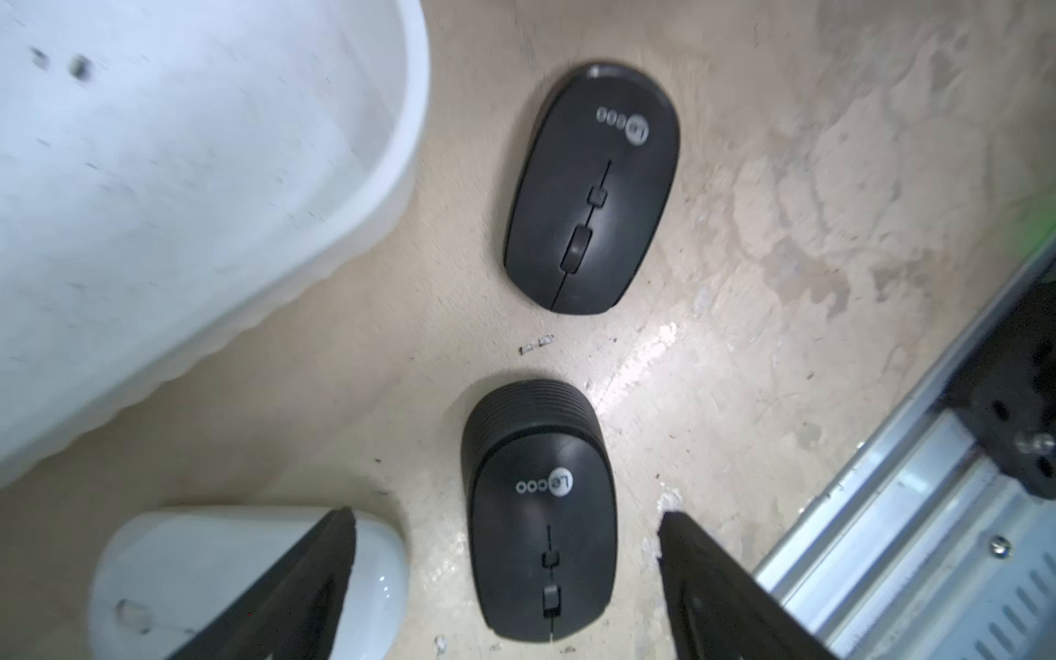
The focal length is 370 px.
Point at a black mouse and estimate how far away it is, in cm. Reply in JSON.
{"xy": [603, 157], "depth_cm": 12.7}
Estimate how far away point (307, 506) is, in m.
0.142
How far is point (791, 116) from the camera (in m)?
0.164
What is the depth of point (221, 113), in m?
0.136
